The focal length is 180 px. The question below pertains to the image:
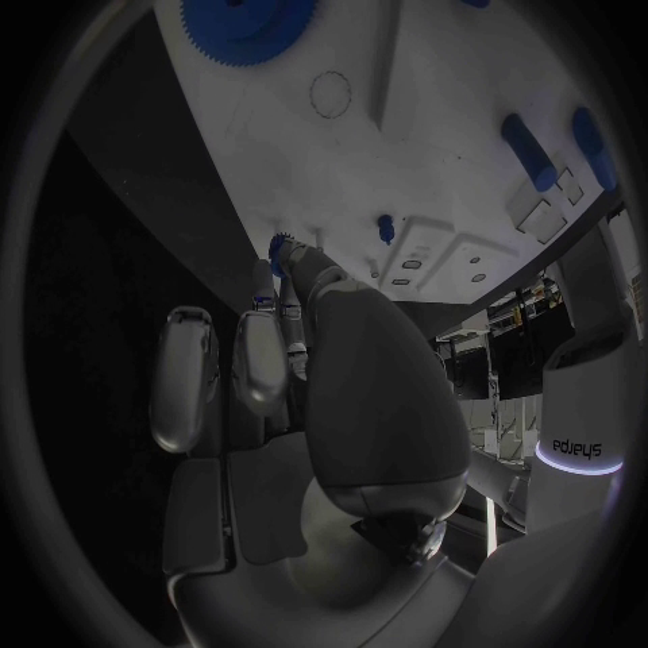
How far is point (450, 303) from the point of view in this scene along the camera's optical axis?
296mm

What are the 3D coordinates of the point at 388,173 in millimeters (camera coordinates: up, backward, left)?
(88, -111, -50)

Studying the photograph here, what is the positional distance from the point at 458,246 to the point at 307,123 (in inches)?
6.90

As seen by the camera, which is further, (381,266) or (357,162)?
(381,266)

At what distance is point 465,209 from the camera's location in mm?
123

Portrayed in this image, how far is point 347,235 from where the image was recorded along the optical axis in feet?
0.567

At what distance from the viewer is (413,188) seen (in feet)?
0.387

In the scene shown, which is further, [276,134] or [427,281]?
[427,281]

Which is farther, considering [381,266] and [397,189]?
[381,266]

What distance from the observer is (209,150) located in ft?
0.301

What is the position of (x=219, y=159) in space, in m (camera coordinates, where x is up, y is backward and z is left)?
(0.095, -0.099, 0.072)

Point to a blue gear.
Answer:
[249,18]

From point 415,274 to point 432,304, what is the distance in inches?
5.37

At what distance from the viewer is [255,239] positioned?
6.93 inches

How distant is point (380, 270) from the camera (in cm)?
22.2

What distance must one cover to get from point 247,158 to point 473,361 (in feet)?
5.509

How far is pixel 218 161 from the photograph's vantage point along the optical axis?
100 millimetres

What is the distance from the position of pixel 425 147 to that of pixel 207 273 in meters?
0.272
